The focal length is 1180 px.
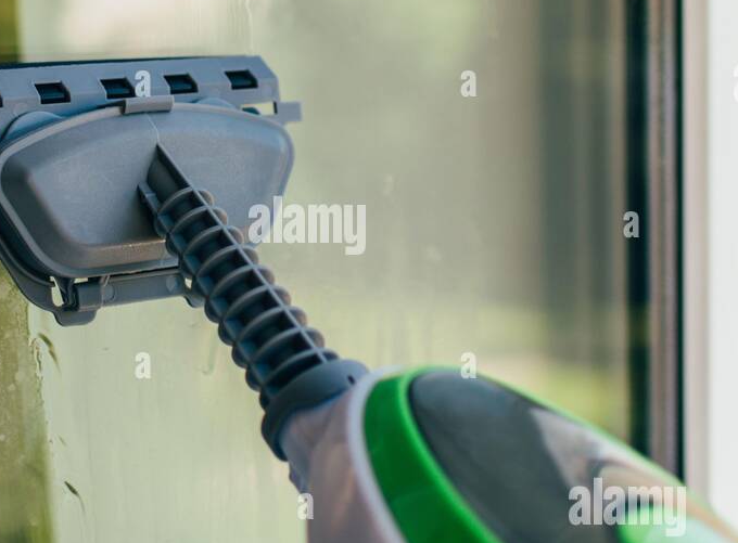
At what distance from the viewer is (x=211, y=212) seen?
53cm

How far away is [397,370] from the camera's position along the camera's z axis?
43 centimetres

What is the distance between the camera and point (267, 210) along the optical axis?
2.07ft

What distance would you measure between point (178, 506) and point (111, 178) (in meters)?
0.26

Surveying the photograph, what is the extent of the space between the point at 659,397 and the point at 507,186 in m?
0.18

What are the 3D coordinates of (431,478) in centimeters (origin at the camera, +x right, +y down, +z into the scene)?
(2, 7, 38)

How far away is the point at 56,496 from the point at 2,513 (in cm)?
3

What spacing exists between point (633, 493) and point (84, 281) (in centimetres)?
32

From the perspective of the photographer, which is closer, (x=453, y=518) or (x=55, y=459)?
(x=453, y=518)

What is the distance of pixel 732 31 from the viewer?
76cm

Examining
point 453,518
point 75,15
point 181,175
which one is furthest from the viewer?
point 75,15

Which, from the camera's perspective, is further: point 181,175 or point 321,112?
point 321,112

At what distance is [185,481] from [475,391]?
13.9 inches

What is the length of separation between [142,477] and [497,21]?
363 millimetres

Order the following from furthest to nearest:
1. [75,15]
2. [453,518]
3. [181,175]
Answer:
[75,15], [181,175], [453,518]

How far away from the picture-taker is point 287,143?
63cm

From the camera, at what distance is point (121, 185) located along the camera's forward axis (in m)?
0.56

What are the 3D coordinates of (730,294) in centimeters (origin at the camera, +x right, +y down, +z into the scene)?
(24, 1, 79)

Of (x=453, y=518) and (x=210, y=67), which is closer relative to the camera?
(x=453, y=518)

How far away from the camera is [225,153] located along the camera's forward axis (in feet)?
1.94

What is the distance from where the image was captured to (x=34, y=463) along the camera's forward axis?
2.28 feet

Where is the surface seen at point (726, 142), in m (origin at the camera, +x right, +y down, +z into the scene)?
(0.23, -0.08, 0.77)

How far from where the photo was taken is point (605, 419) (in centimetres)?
82
